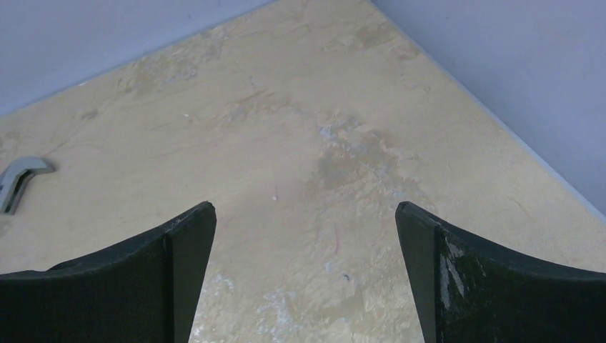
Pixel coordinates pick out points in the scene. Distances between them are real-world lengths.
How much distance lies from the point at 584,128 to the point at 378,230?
0.629 feet

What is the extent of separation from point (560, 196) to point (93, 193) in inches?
18.10

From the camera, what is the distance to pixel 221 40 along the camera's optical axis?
1.414 ft

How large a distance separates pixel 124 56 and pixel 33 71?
0.115 m

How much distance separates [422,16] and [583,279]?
0.399 m

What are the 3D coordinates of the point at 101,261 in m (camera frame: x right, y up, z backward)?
(-0.052, -0.021, -0.077)

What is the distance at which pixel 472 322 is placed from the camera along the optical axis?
8.2cm

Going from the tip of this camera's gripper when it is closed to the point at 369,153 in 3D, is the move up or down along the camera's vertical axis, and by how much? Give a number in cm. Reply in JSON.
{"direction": "up", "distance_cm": 3.8}

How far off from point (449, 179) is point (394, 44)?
0.192m

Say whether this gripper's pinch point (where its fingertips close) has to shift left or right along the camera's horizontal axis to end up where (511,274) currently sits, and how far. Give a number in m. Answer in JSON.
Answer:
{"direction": "right", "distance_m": 0.046}

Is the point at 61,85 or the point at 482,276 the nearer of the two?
the point at 482,276

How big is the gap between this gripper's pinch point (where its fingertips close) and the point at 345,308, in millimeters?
137

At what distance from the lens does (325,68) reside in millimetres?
377

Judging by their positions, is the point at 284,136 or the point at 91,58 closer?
the point at 284,136

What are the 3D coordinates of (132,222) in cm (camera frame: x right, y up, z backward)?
(-17.8, -4.6, -31.1)

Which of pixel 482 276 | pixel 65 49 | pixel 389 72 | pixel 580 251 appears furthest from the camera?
pixel 65 49

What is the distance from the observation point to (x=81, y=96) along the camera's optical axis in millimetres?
413

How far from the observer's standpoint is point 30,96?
1.436 feet

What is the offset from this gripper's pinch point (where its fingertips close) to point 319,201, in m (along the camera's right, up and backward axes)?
(0.011, -0.008, -0.146)

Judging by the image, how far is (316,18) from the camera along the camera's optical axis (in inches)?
16.78

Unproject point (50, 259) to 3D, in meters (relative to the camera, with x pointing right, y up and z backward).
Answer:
(-0.255, -0.082, -0.303)

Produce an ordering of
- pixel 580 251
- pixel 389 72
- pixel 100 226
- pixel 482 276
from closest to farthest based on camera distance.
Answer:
pixel 482 276 < pixel 580 251 < pixel 100 226 < pixel 389 72

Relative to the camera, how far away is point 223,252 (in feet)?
0.929

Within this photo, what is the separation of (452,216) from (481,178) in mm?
49

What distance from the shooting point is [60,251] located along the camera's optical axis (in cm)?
30.6

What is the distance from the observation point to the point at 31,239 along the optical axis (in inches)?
12.46

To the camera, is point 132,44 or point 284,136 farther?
point 132,44
